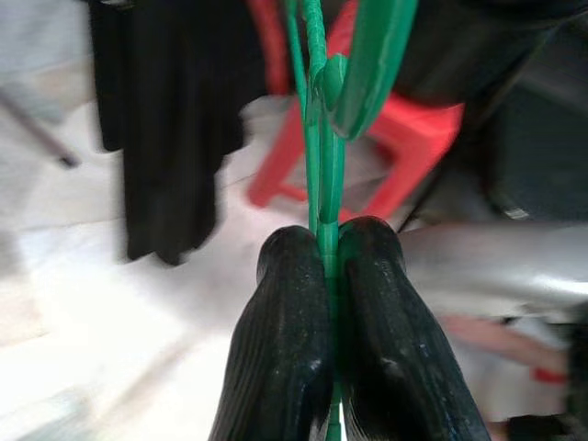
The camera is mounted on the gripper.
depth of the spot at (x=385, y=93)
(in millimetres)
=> 61 mm
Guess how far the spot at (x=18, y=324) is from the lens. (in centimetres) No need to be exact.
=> 72 cm
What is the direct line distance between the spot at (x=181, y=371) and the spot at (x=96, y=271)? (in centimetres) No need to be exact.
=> 28 cm
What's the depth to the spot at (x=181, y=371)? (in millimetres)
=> 769 mm
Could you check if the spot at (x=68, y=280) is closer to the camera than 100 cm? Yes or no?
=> Yes
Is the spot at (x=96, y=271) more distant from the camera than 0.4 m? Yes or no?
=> Yes
